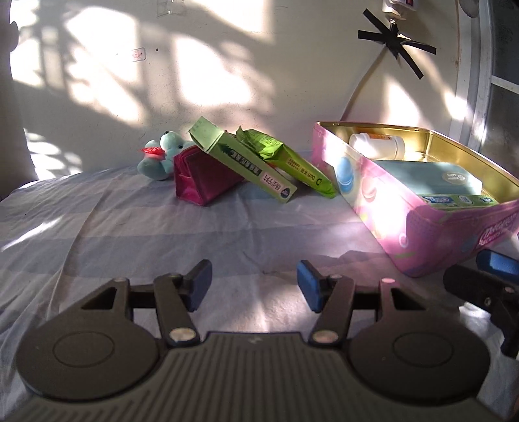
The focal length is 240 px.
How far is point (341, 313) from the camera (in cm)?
7.1
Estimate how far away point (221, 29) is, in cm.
33.2
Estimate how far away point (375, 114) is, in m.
0.451
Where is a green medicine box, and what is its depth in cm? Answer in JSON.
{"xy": [220, 144], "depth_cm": 21.9}
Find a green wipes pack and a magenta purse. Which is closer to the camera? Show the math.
Green wipes pack: pixel (274, 153), depth ≈ 23.5 cm
Magenta purse: pixel (202, 178), depth ≈ 28.5 cm
Depths: 23.5 < 28.5
Closer: green wipes pack
